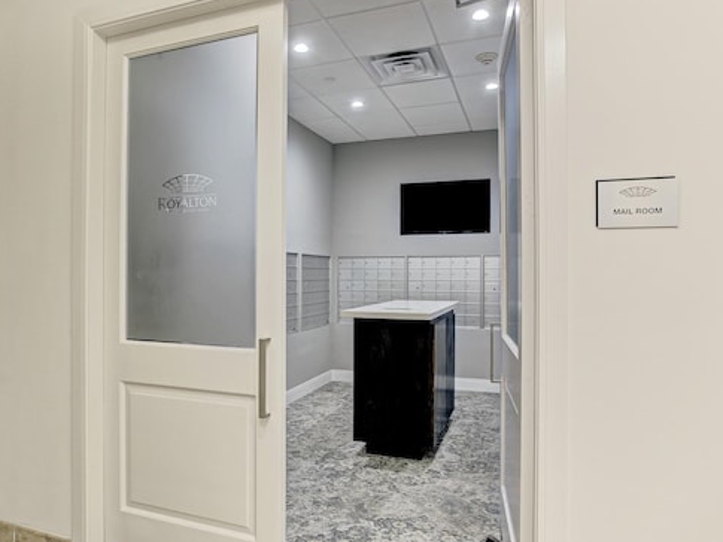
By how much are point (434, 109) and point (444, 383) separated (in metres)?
2.58

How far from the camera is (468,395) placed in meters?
5.76

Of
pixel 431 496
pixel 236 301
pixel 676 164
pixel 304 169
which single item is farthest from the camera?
pixel 304 169

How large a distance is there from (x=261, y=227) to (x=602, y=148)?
3.66 ft

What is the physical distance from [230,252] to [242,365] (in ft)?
1.41

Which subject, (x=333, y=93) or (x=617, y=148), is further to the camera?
(x=333, y=93)

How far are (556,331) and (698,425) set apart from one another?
42cm

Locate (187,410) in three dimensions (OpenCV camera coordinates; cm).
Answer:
(-68, 54, 200)

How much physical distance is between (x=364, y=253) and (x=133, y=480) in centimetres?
447

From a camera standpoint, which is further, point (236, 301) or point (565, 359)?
point (236, 301)

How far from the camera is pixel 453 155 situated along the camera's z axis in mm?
6047

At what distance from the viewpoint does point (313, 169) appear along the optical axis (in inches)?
229

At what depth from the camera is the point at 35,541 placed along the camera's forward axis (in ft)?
7.03

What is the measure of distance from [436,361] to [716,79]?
98.1 inches

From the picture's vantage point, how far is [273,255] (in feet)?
6.17

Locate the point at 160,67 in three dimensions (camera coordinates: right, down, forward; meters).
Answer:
(-0.83, -0.84, 2.08)

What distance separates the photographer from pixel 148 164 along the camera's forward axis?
2092 millimetres

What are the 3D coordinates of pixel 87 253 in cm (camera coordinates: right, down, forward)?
(-111, -7, 204)

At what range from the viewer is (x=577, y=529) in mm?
1559

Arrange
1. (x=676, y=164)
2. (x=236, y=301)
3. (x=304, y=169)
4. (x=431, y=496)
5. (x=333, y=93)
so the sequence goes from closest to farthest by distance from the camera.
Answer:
1. (x=676, y=164)
2. (x=236, y=301)
3. (x=431, y=496)
4. (x=333, y=93)
5. (x=304, y=169)

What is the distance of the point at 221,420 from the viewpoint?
1.96m

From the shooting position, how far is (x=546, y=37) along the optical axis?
5.10 ft
